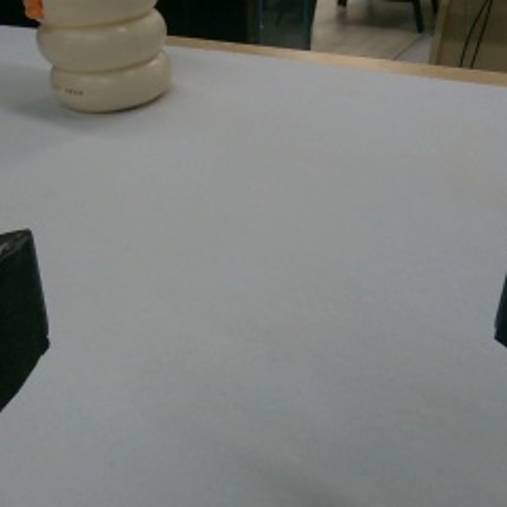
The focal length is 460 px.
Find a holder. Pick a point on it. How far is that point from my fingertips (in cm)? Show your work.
Where the fingertips would meet: at (274, 279), depth: about 11.2 cm
Holder: at (106, 55), depth: about 34.5 cm
Ahead = object depth - fingertip depth = 34.5 - 11.2 = 23.3 cm
Right of the fingertips: about -10.8 cm
Down from the fingertips: about -15.5 cm
Straight-line distance = sqrt(ahead^2 + right^2 + down^2) = sqrt(23.3^2 + (-10.8)^2 + (-15.5)^2) = 30.0 cm
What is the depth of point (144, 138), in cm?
33.6
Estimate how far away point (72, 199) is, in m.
0.276
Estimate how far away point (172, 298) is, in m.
0.205
